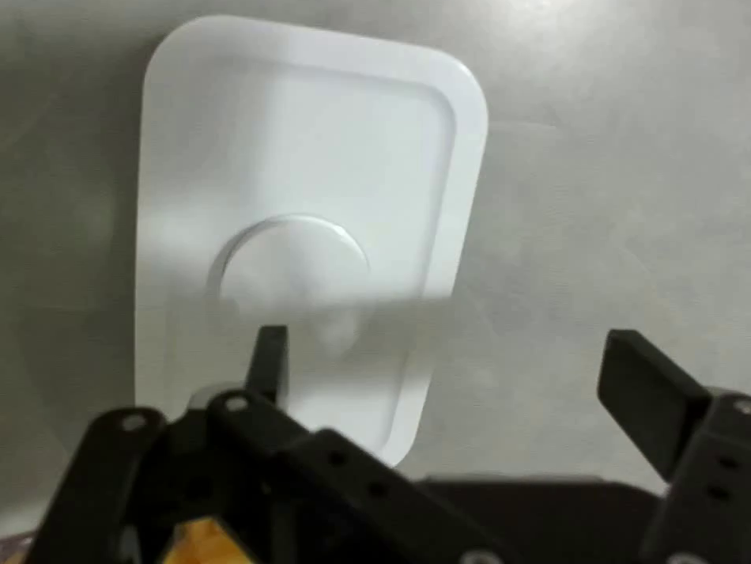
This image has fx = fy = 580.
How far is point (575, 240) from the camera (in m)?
0.24
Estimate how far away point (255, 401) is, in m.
0.12
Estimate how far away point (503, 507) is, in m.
0.09
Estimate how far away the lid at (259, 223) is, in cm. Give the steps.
Real size ≈ 10.6 cm
Edge pixels: (138, 197), (458, 267)
Size in the image = √((458 − 138)² + (267 − 197)²) = 328 px
Distance = focal length × real size / size in the image = 580 × 10.6 / 328 = 18.7 cm
